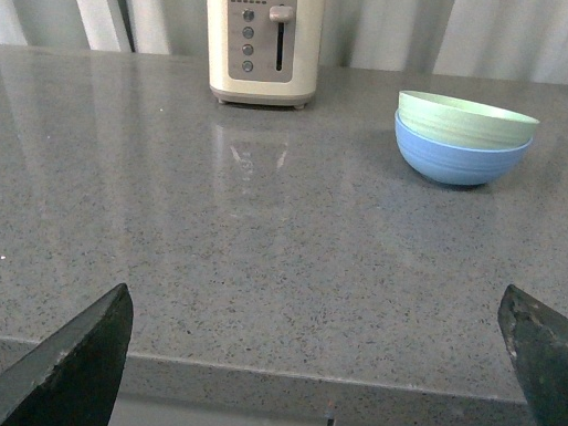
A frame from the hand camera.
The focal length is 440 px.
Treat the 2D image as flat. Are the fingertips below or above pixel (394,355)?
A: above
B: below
A
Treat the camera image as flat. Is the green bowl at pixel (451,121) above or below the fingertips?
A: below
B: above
B
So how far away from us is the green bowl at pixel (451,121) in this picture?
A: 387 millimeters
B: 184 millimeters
A
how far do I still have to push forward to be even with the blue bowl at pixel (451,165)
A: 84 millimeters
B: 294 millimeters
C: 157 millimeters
B
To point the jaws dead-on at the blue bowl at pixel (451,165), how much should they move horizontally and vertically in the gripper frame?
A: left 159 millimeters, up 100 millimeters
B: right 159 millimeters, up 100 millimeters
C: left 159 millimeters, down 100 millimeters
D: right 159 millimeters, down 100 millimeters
D
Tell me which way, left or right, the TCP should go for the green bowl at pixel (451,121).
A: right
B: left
A
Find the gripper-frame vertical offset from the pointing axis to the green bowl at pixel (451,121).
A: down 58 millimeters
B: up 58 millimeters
A
